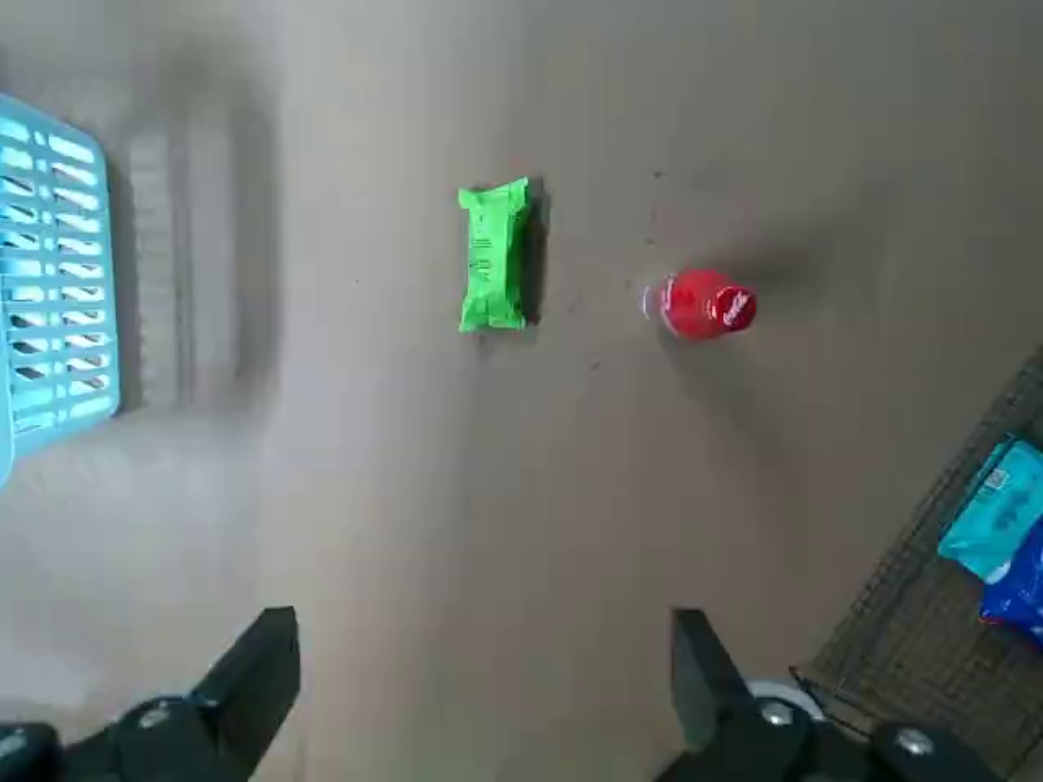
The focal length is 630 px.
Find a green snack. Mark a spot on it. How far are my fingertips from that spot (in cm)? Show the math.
Where the fingertips would meet: pixel (489, 614), depth ≈ 15.6 cm
Green snack: pixel (497, 210), depth ≈ 50.9 cm
Forward = object depth − fingertip depth = 50.9 − 15.6 = 35.3 cm
Right of the fingertips ≈ -1.2 cm
Down from the fingertips ≈ -20.2 cm
Straight-line distance = √(forward² + right² + down²) = √(35.3² + (-1.2)² + (-20.2)²) = 40.7 cm
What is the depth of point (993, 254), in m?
0.531
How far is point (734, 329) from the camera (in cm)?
37.5
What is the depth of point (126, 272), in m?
0.560
